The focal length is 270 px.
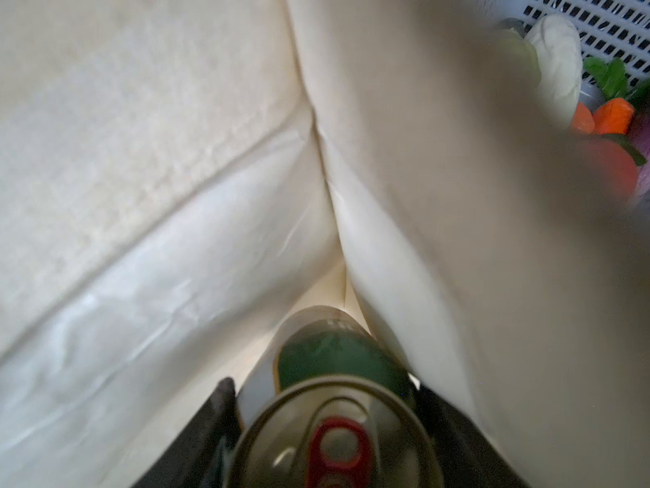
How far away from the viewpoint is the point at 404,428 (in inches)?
2.76

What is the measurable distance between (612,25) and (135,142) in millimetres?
440

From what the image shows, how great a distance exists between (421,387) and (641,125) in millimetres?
342

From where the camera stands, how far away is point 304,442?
6.7cm

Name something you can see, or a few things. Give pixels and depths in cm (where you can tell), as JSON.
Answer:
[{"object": "small green can", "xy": [330, 367]}, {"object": "cream tote", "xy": [119, 190], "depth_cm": 5.3}]

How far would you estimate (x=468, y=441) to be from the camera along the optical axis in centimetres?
6.5

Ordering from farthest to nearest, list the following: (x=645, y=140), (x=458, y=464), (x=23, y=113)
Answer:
(x=645, y=140), (x=458, y=464), (x=23, y=113)

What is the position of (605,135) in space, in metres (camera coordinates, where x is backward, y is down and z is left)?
(-0.269, -0.102, -0.282)

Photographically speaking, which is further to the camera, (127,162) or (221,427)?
(221,427)

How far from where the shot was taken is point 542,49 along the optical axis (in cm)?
25.8

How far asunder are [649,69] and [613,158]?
161 mm

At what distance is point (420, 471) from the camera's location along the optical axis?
0.070 m

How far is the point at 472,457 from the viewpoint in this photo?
0.202ft

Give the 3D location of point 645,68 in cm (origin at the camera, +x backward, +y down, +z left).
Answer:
(-27.8, -17.2, -33.5)

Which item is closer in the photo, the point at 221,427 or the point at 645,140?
the point at 221,427

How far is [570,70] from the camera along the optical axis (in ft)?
0.816

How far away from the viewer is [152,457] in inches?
4.87
